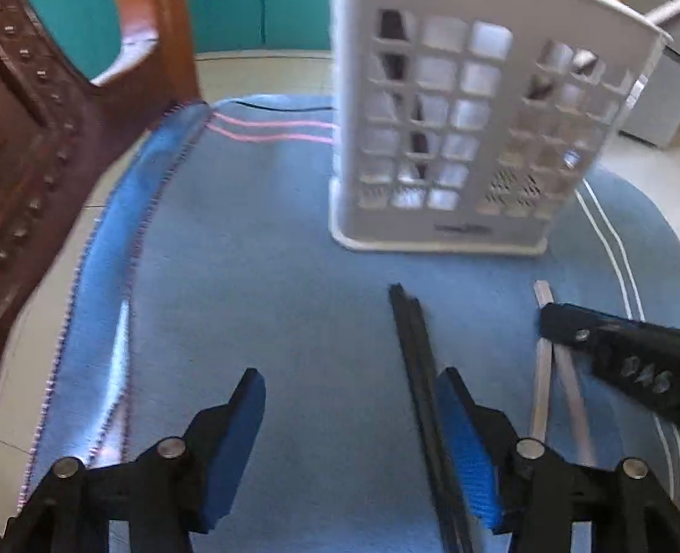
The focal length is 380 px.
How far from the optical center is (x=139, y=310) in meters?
0.16

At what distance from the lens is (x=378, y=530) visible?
0.12m

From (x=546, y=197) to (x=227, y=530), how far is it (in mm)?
220

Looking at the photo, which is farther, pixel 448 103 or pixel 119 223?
pixel 119 223

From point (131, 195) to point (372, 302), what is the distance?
0.14 metres

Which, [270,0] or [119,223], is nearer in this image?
[119,223]

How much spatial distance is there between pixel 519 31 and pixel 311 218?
150mm

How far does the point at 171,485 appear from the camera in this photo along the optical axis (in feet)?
0.20

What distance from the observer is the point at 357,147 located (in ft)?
0.52

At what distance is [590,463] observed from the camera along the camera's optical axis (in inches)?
5.32

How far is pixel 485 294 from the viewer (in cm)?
19.3

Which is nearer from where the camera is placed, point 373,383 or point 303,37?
point 373,383

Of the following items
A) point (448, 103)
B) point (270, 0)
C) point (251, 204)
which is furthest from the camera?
point (270, 0)

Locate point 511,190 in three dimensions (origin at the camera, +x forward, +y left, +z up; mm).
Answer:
(177, -88, 45)

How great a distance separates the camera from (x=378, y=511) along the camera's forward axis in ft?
0.42

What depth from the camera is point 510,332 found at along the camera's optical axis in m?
0.18

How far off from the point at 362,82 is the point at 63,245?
136 mm

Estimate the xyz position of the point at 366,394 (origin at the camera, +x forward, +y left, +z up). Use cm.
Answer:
(15.8, -1.1, -5.2)

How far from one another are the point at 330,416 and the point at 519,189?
145 millimetres

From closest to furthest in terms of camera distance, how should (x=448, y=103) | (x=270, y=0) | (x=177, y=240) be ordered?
(x=448, y=103) → (x=177, y=240) → (x=270, y=0)

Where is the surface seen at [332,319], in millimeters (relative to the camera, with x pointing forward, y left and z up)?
(180, 4, -21)

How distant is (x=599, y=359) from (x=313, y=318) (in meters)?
0.14

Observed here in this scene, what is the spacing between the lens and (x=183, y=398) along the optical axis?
0.15m
